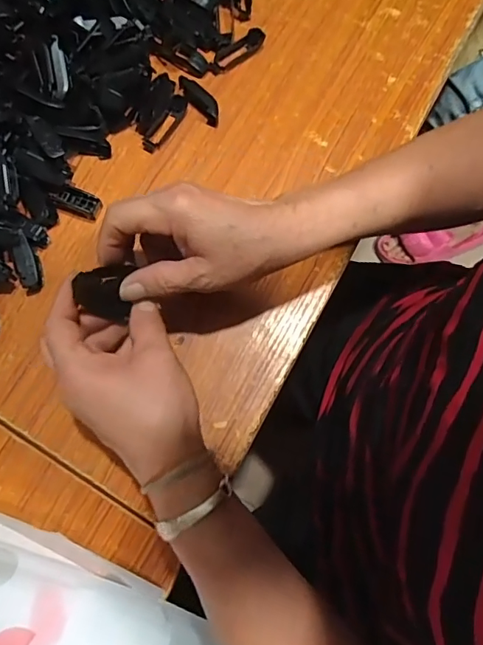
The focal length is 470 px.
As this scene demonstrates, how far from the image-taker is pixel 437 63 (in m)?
0.41

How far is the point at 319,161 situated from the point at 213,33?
16.1cm

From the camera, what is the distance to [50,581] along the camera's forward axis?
31.2 centimetres

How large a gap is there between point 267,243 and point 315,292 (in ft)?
0.33

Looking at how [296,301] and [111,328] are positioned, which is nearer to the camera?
[111,328]

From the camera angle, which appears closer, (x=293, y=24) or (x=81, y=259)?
(x=81, y=259)

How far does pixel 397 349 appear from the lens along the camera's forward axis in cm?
39.1

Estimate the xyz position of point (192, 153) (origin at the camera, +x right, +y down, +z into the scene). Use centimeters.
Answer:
(-4.4, -15.4, 40.4)

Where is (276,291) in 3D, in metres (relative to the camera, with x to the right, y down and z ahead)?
(0.028, -0.029, 0.384)

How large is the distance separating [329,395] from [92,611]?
270 mm

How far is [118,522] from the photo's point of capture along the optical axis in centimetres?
34.0

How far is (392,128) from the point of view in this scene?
40.5 centimetres

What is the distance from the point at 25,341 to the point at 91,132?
0.19 metres

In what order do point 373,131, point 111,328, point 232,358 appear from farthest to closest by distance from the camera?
point 373,131, point 232,358, point 111,328

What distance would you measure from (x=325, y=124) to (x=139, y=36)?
0.19 m

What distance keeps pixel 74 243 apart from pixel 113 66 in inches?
6.44

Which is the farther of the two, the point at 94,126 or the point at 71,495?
the point at 94,126

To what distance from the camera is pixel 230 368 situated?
364 millimetres

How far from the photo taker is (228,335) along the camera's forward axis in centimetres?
37.0

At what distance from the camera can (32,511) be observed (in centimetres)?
34.2

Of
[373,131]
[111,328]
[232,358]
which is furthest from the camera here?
[373,131]

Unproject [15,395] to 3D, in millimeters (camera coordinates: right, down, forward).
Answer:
(-177, 55, 360)

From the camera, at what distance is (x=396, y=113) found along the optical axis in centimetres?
40.7
